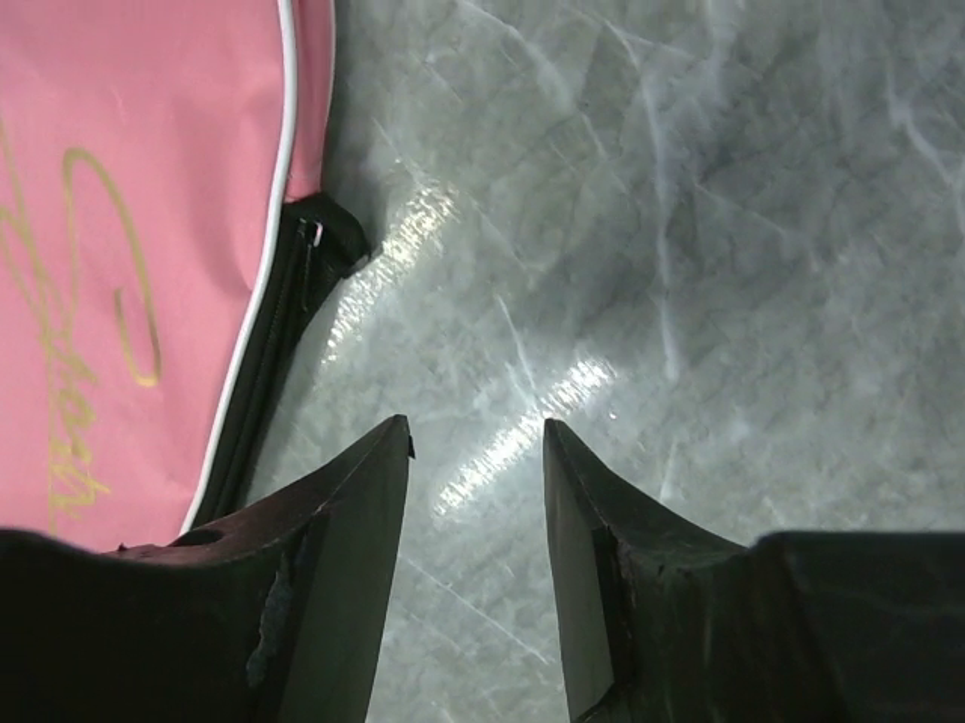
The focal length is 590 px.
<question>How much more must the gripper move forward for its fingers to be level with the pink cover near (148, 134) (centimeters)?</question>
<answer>About 7.2 centimeters, forward only.</answer>
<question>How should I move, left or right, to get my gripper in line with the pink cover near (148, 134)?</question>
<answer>Going by the photo, left.</answer>
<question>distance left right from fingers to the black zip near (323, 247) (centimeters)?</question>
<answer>Probably 4.6 centimeters to the left.</answer>
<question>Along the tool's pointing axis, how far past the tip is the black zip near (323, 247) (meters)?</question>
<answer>Roughly 0.057 meters ahead of the tips.</answer>
